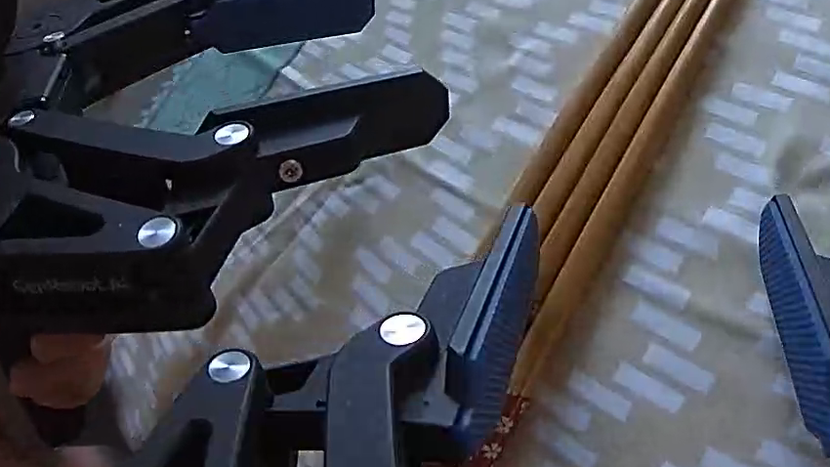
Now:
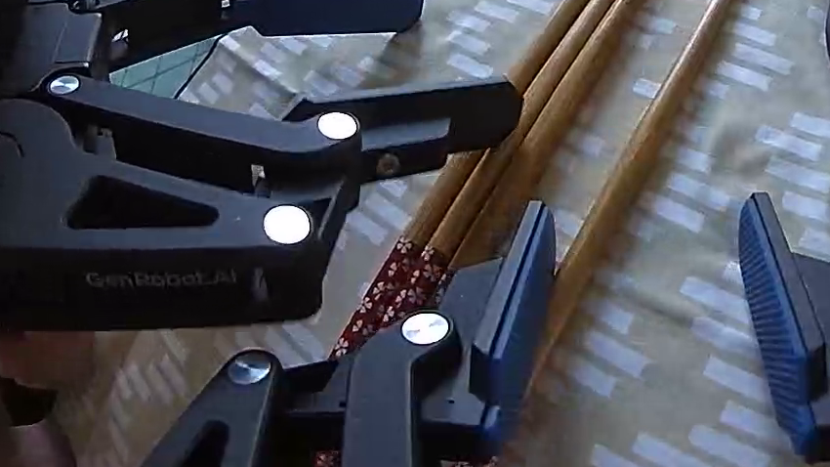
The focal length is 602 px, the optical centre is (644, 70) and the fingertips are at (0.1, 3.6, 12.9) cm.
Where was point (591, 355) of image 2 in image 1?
[655, 370]
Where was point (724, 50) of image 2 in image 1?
[783, 62]
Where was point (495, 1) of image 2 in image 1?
[555, 22]
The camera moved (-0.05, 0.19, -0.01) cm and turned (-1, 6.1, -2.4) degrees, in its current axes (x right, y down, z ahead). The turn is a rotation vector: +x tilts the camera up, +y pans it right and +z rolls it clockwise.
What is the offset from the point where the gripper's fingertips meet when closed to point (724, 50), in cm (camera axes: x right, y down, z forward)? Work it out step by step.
In image 1: (783, 62)
Lens distortion: small
Without the rotation = (783, 62) rotated by (1, -6.1, 2.4) degrees = (717, 56)
Shift in x = 717 − 724 = -7 px, too small to triangulate
Depth by eye ≈ 15.8 cm
Right of the camera = (x − centre x) × depth / focal length = (724 − 644) × 15.8 / 602 = 2.1 cm
Down from the camera = (y − centre y) × depth / focal length = (50 − 70) × 15.8 / 602 = -0.5 cm
From the fingertips = (right, down, depth) − fingertips = (2.1, -0.5, 15.8) − (0.1, 3.6, 12.9) = (2.0, -4.1, 2.9) cm
Between the fingers? no
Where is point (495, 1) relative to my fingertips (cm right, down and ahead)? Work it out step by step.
In image 1: (555, 22)
Lens distortion: small
Without the rotation = (555, 22) rotated by (1, -6.1, 2.4) degrees = (490, 5)
Shift in x = 490 − 495 = -5 px, too small to triangulate
Depth by eye ≈ 18.4 cm
Right of the camera ≈ -4.7 cm
Down from the camera ≈ -2.2 cm
From the fingertips = (right, down, depth) − fingertips = (-4.7, -2.2, 18.4) − (0.1, 3.6, 12.9) = (-4.8, -5.8, 5.5) cm
Between the fingers? no
